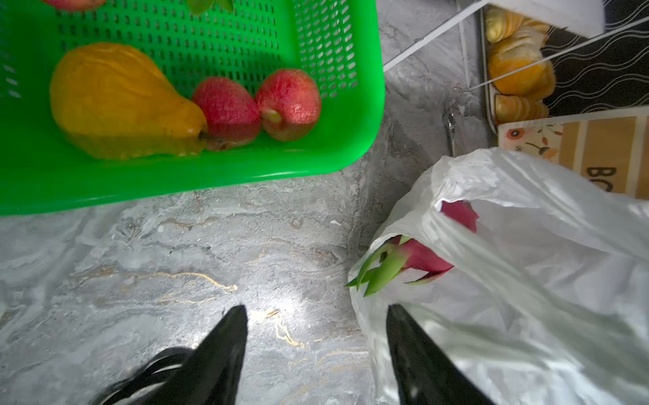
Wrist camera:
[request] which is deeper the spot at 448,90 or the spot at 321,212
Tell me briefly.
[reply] I think the spot at 448,90.
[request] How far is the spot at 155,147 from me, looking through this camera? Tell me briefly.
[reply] About 5.4 in from the camera.
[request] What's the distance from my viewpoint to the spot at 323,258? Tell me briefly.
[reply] Its depth is about 10.5 in.
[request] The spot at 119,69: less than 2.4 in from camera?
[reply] no
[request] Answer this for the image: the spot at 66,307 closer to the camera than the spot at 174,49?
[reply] yes
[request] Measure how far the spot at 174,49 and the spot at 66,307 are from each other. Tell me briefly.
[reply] Just about 8.0 in.
